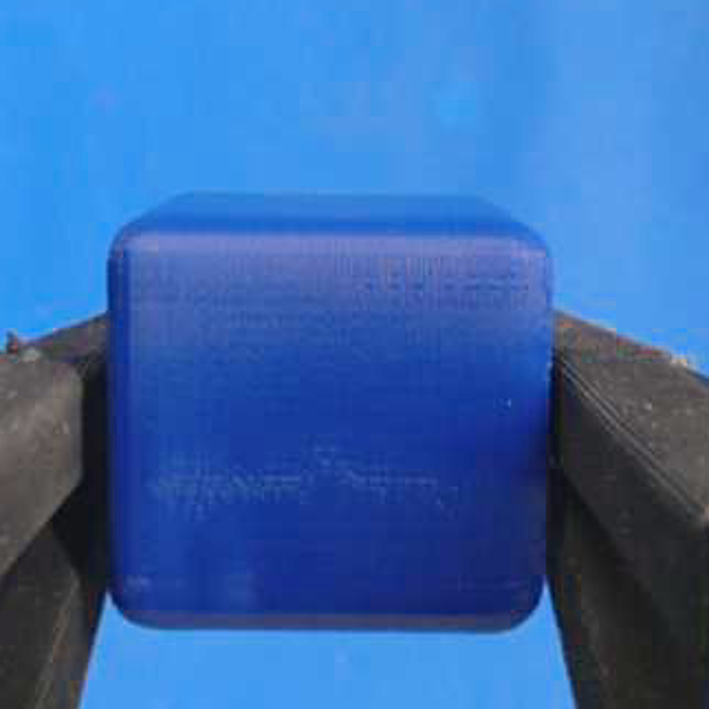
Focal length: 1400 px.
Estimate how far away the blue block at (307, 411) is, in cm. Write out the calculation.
Real size ≈ 4.1 cm
Opposite edges: (109, 410), (550, 414)
Size in the image = √((550 - 109)² + (414 - 410)²) = 441 px
Distance = focal length × real size / size in the image = 1400 × 4.1 / 441 = 13.0 cm
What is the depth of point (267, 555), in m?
0.13
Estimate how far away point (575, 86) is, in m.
0.36
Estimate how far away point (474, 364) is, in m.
0.13
